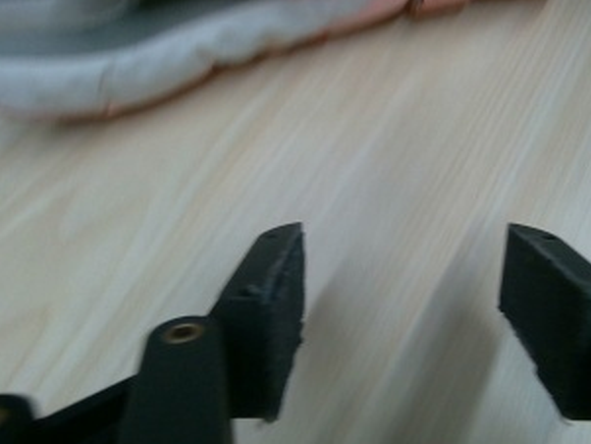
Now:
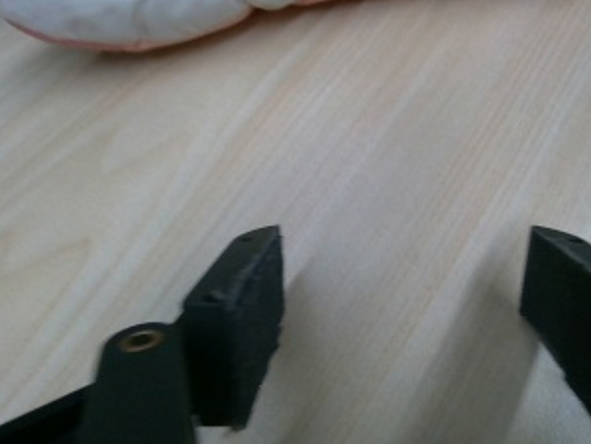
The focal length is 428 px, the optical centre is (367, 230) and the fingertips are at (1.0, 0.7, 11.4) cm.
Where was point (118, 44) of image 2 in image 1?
[87, 110]
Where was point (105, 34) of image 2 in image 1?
[71, 104]
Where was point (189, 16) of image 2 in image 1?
[154, 79]
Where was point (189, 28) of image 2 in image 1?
[154, 89]
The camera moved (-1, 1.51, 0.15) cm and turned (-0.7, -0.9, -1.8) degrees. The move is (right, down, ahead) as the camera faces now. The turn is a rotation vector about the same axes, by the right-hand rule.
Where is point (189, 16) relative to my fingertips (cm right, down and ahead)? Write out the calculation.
Same point in image 1: (154, 79)
Lens distortion: small
Without the rotation = (154, 79) rotated by (0.7, 0.9, 1.8) degrees = (166, 68)
Parallax in y = 68 − 16 = 52 px
Pixels from centre = 68 − 230 = -162 px
Depth = (focal length × move down − pixels from centre × move ahead) ÷ parallax = (428 × 1.51 − (-162) × 0.15) ÷ 52 = (646.28 − (-24.3)) ÷ 52 = 670.58 ÷ 52 = 12.9 cm
Right of the camera = (x − centre x) × depth ÷ focal length = (189 − 367) × 12.9 ÷ 428 = -5.4 cm
Down from the camera = (y − centre y) × depth ÷ focal length = (16 − 230) × 12.9 ÷ 428 = -6.5 cm
Offset = (right, down, depth) − fingertips = (-5.4, -6.5, 12.9) − (1.0, 0.7, 11.4) = (-6.4, -7.2, 1.5) cm
Is that point where the fingertips would close? no
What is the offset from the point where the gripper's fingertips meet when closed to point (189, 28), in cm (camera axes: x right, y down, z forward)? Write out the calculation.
Same point in image 1: (154, 89)
Lens distortion: small
Without the rotation = (154, 89) rotated by (0.7, 0.9, 1.8) degrees = (166, 78)
Parallax in y = 78 − 28 = 50 px
Pixels from centre = 78 − 230 = -152 px
Depth = (focal length × move down − pixels from centre × move ahead) ÷ parallax = (428 × 1.51 − (-152) × 0.15) ÷ 50 = (646.28 − (-22.8)) ÷ 50 = 669.08 ÷ 50 = 13.4 cm
Right of the camera = (x − centre x) × depth ÷ focal length = (189 − 367) × 13.4 ÷ 428 = -5.6 cm
Down from the camera = (y − centre y) × depth ÷ focal length = (28 − 230) × 13.4 ÷ 428 = -6.3 cm
Offset = (right, down, depth) − fingertips = (-5.6, -6.3, 13.4) − (1.0, 0.7, 11.4) = (-6.6, -7.0, 2.0) cm
Is that point where the fingertips would close? no
